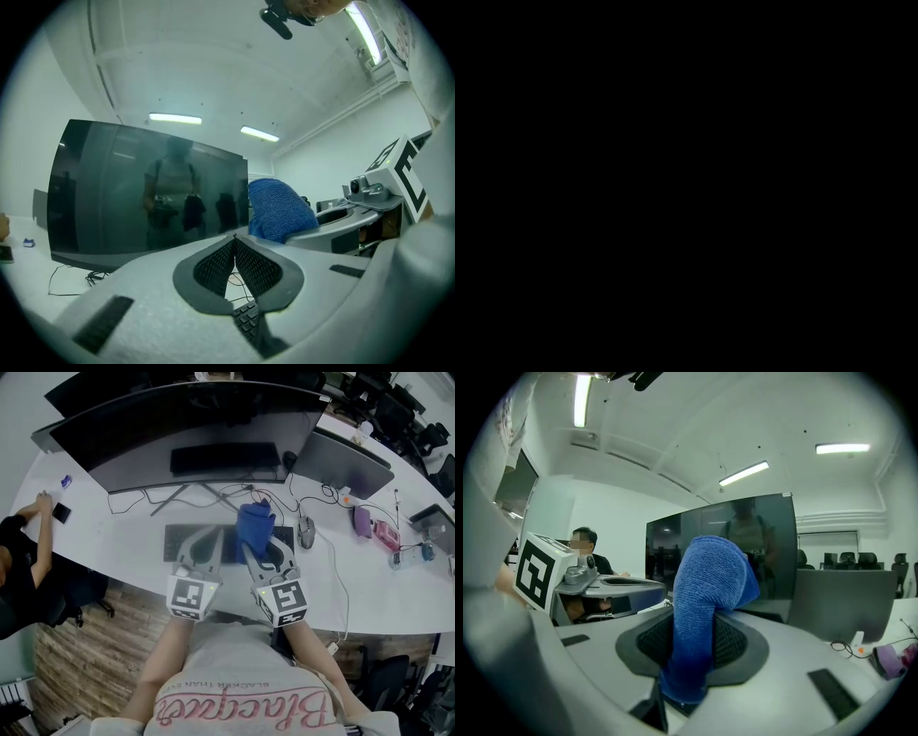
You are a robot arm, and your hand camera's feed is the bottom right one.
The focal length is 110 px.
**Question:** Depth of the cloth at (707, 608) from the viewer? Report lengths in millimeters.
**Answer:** 74 mm

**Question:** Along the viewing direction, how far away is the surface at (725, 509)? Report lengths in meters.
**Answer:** 0.305 m

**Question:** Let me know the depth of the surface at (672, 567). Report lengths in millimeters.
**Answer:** 423 mm

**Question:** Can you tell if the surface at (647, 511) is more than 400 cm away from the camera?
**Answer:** no

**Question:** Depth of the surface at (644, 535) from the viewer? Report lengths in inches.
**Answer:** 86.7 in

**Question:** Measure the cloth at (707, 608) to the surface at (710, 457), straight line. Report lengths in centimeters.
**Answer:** 302.8 cm

